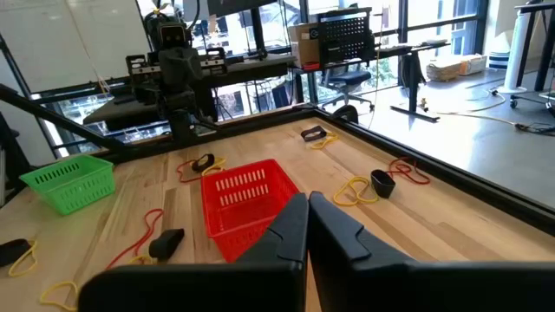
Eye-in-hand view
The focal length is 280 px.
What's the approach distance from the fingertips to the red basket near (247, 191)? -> 29.2 centimeters.
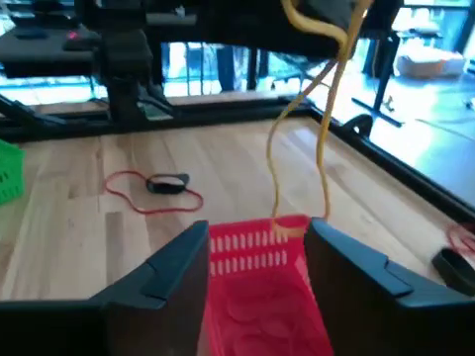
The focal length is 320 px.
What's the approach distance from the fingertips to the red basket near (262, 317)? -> 11.5 centimeters.
